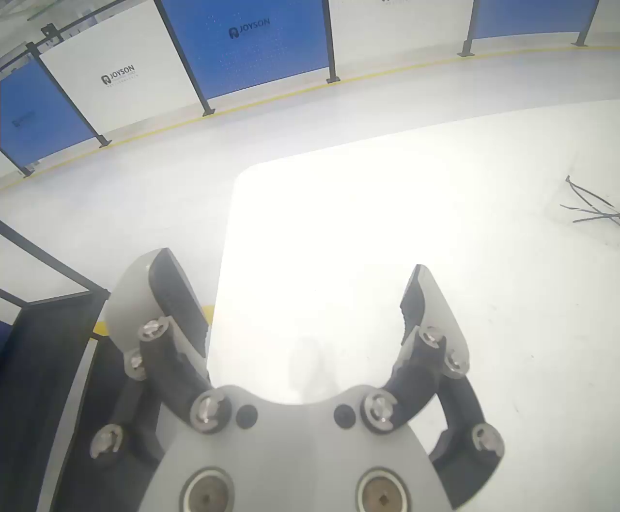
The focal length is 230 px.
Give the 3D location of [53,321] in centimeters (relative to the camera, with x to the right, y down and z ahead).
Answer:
(-82.2, 21.6, 71.0)

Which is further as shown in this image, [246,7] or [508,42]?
[508,42]

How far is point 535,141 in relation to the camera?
1.140 ft

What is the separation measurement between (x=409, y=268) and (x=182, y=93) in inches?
127.49

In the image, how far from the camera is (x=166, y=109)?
8.580 feet

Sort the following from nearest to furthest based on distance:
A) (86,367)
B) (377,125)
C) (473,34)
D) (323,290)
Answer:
(323,290) → (86,367) → (377,125) → (473,34)

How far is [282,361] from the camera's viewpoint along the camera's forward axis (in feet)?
0.79

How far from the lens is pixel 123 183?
2.17 meters

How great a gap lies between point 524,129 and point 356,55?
2.78 m

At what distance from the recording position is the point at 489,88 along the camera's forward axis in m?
1.81

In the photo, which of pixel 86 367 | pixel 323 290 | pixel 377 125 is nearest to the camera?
pixel 323 290

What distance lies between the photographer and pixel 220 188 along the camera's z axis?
1.76 meters

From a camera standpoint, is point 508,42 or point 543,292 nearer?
point 543,292

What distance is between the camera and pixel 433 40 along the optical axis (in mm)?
2254

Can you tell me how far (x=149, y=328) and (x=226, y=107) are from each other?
10.743 ft

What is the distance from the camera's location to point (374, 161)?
15.65 inches

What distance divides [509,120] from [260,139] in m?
2.02

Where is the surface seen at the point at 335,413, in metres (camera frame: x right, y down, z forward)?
(0.009, 0.042, 0.060)

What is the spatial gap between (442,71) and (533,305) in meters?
2.94

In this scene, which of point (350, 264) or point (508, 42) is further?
point (508, 42)

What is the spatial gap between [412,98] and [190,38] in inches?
86.33

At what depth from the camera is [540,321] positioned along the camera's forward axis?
20.6 centimetres

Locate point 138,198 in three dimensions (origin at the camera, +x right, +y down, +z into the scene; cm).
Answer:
(-140.3, -49.4, 194.7)
